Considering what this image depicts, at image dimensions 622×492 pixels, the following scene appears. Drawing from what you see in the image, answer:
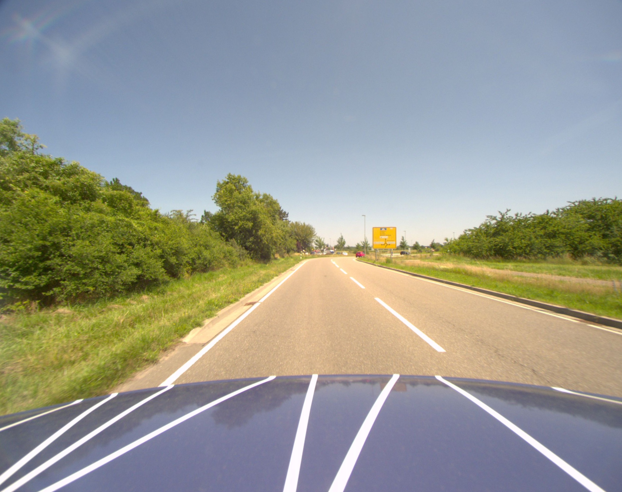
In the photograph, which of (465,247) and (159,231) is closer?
(159,231)

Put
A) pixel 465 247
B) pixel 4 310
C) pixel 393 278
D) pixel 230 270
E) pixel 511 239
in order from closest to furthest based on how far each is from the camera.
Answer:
pixel 4 310 → pixel 393 278 → pixel 230 270 → pixel 511 239 → pixel 465 247

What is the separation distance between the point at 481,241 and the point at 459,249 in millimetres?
3849

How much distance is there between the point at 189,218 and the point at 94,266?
16.2 meters

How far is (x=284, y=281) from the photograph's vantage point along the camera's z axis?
518 inches

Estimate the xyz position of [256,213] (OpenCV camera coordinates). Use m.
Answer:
(-6.16, -3.68, 27.31)

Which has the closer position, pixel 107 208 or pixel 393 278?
pixel 107 208

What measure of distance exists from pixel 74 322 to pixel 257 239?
2254 centimetres

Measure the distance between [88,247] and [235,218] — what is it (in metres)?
19.3

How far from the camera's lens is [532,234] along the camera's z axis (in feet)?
104

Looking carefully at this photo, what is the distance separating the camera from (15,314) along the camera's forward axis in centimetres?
567

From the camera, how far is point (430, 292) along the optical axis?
375 inches

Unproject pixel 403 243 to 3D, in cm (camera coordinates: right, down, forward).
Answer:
(2325, -55, 5995)

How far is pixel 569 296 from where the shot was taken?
7289 millimetres

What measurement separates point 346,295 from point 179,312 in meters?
5.39

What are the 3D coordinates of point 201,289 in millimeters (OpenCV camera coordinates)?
(-4422, 1764, 9726)

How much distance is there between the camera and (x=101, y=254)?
246 inches

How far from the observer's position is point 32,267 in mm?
5901

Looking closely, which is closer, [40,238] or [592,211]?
[40,238]

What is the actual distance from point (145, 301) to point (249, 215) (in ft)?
66.2

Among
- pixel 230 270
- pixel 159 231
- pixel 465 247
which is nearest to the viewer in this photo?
pixel 159 231

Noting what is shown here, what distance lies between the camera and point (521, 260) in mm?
29630

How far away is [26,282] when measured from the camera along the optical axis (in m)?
5.85
